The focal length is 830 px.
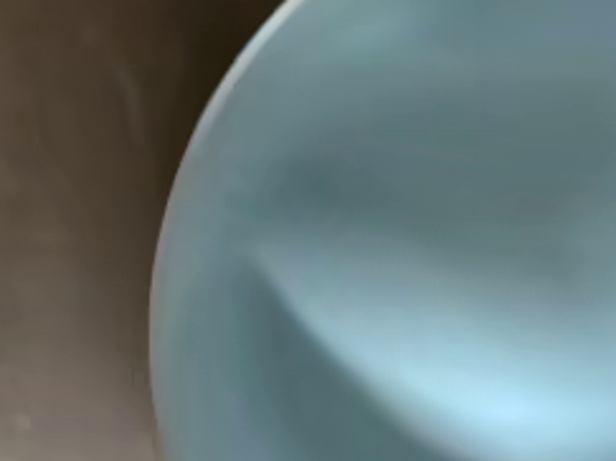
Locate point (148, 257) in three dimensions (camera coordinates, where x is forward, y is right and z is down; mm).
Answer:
(152, -30, 5)

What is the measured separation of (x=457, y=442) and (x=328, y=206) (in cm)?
4.9

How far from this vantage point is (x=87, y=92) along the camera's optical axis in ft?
0.499

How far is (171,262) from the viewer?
0.364 ft

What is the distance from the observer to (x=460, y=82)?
151 millimetres

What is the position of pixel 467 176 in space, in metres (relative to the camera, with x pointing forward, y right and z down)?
(0.156, 0.028, -0.010)

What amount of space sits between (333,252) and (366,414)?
1.18 inches

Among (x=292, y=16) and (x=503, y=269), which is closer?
(x=292, y=16)

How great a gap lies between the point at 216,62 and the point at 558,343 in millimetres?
82

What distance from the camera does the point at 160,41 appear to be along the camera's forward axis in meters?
0.155

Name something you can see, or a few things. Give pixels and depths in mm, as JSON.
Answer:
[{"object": "light blue bowl", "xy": [574, 254], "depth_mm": 158}]

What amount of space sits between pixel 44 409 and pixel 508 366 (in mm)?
86

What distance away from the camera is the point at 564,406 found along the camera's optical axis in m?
0.158

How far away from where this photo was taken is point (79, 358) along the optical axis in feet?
0.493

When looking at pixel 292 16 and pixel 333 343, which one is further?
pixel 333 343

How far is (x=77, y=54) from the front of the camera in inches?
6.00

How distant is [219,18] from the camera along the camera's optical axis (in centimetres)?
15.7
